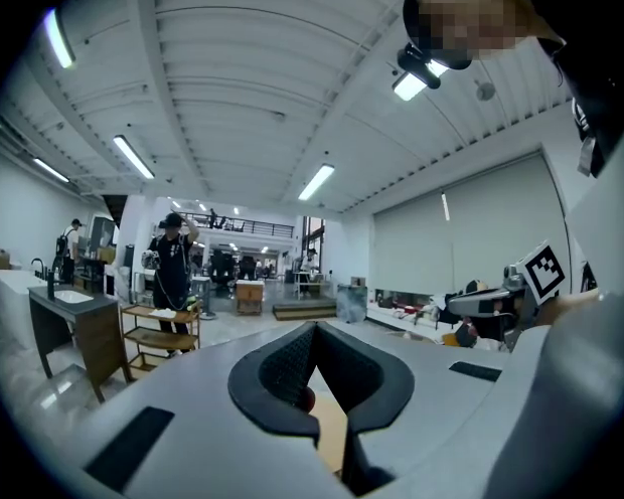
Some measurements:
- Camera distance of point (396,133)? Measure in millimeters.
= 1511
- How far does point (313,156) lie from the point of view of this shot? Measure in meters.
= 2.042
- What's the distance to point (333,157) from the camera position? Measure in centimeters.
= 215.6
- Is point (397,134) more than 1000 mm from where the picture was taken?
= Yes
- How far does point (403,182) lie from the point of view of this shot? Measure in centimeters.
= 248.6
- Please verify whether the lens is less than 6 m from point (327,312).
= Yes
